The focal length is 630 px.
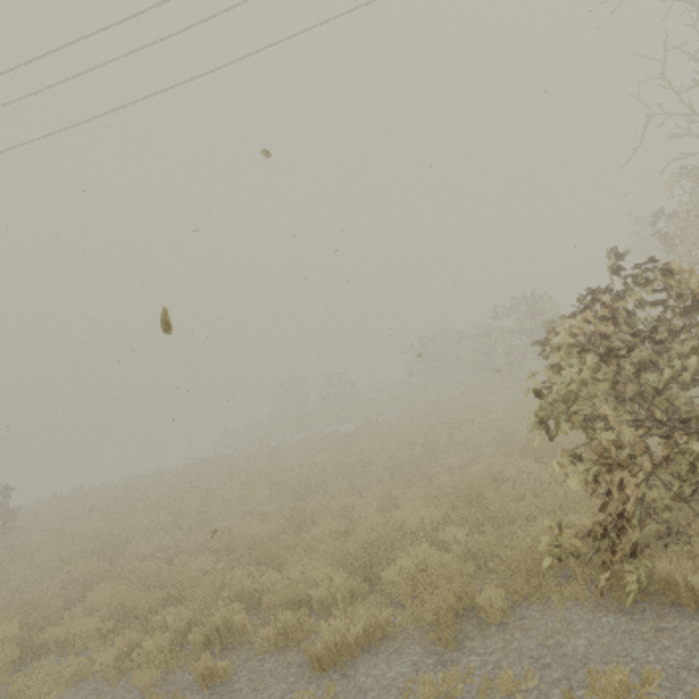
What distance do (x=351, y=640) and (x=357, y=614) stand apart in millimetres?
389

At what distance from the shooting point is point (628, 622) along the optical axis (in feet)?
18.2

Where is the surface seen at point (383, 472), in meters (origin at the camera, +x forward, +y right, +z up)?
(14.55, 0.88, -2.78)

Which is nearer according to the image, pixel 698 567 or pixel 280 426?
pixel 698 567

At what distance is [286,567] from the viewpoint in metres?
9.92

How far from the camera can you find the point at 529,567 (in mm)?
6725

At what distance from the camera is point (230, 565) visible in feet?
36.1

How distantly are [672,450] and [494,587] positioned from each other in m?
2.29

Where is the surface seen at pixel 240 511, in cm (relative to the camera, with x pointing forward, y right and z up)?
(1507, -232, -367)

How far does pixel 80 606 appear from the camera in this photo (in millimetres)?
11523

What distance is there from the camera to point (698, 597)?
5379 millimetres

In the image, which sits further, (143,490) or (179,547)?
(143,490)

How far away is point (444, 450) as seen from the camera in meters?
15.0

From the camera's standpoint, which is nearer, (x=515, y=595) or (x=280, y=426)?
(x=515, y=595)

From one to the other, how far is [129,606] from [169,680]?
279cm

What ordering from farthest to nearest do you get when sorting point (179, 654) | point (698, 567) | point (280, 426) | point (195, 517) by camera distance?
point (280, 426), point (195, 517), point (179, 654), point (698, 567)

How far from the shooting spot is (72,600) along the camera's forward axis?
1244 cm

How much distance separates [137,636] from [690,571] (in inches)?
268

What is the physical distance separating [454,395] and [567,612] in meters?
20.5

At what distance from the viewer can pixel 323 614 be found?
26.8 ft

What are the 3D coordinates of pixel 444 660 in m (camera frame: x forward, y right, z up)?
(6.03, 0.94, -2.92)

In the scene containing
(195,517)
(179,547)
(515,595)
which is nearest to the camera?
(515,595)
